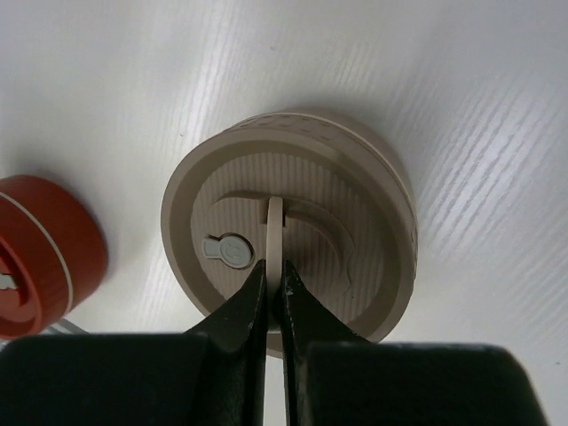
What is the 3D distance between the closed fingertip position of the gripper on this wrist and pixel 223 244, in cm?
2.4

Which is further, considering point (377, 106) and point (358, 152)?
point (377, 106)

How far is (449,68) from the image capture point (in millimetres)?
153

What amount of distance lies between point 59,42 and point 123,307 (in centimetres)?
20.9

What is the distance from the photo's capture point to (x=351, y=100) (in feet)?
0.56

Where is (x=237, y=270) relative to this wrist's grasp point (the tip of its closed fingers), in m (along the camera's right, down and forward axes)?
(-0.017, 0.004, 0.007)

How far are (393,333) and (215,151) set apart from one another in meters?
0.16

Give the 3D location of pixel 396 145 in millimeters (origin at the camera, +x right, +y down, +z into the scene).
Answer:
(56, -35, 174)

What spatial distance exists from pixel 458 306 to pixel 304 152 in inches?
5.45

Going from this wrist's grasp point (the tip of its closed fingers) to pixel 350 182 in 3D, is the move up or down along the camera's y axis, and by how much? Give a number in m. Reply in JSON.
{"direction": "up", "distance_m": 0.032}

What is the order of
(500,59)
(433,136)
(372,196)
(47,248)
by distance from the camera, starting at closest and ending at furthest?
1. (372,196)
2. (500,59)
3. (433,136)
4. (47,248)

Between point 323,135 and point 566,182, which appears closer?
point 323,135

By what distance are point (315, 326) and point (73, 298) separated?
23.9 cm

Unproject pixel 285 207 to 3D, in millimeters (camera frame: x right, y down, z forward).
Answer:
(1, -3, 139)

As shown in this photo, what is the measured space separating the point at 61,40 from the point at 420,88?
0.704ft

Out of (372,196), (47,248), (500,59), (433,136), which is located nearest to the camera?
(372,196)

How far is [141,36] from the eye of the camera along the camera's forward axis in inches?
7.70

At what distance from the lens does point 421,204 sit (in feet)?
0.59

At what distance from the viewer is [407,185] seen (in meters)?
0.17

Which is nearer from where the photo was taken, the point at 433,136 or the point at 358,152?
the point at 358,152

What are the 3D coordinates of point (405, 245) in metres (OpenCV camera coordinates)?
(0.044, 0.011, 0.127)

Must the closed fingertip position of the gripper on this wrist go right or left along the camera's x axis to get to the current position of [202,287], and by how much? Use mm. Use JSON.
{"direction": "left", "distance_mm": 35}

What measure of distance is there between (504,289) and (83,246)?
0.902 feet

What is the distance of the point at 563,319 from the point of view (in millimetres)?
180

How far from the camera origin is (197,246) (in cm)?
16.0

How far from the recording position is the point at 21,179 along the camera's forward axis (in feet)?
0.84

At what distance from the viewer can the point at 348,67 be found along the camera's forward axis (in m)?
0.17
